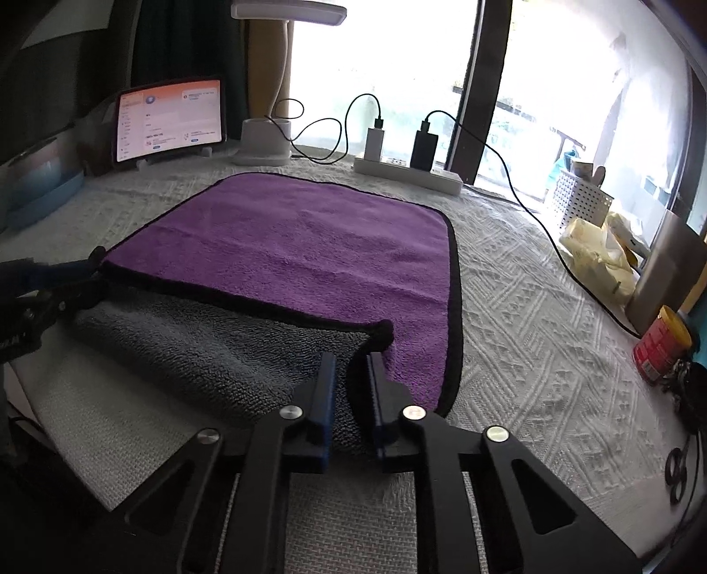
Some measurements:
**Question:** delta depth the table at [530, 317] vs the spot at [331, 493]? Report lengths in cm.
**Answer:** 10.4

**Question:** quick q: the spot at [397, 390] under 5cm from the cam? Yes or no?
**Answer:** no

**Question:** How far away does the spot at [514, 399] sit from the point where this was shot? Report lengths in cm.
**Answer:** 13.0

**Question:** Distance of the spot at [565, 346] from the lens? Report lengths in cm.
**Answer:** 16.6

**Question:** Give the depth of the spot at [133, 290] relative to the camera. Report lengths in cm.
**Answer:** 14.3

